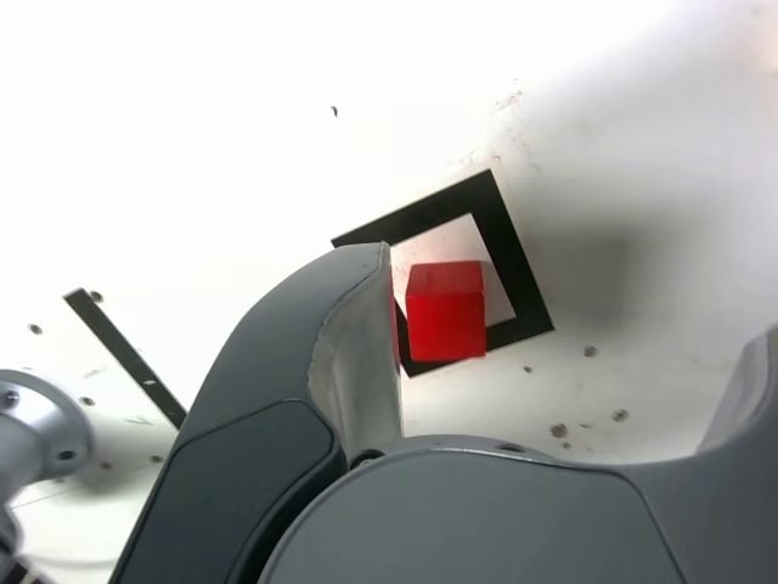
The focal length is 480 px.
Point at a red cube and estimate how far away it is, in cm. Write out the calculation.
Position in the image: (444, 295)
Edges: (442, 262), (448, 360)
Apparent size = √((448 − 442)² + (360 − 262)²) = 98 px
True size ≈ 5.4 cm
Depth = focal length × true size / apparent size = 480 × 5.4 / 98 = 26.4 cm
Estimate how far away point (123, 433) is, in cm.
37.5
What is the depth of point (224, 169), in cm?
26.4
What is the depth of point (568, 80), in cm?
22.2
